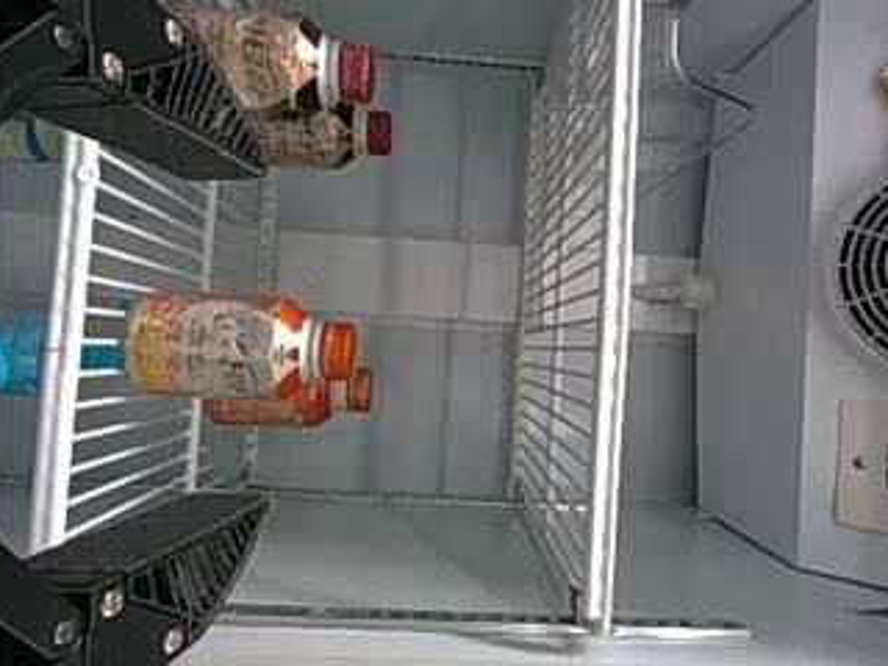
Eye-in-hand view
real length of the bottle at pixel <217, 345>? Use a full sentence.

Measured along its longest side, the bottle at pixel <217, 345> is about 13.2cm.

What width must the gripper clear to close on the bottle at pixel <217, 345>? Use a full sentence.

The bottle at pixel <217, 345> has a width of 6.0cm.

